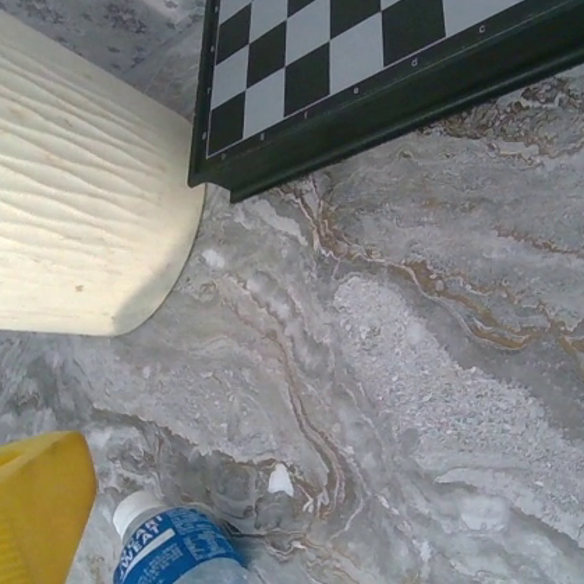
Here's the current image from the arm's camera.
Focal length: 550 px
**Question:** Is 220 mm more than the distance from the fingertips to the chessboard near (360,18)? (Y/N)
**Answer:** N

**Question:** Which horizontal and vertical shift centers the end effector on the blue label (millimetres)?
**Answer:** Left 102 mm, down 207 mm

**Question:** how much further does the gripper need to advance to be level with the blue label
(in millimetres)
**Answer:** About 138 mm

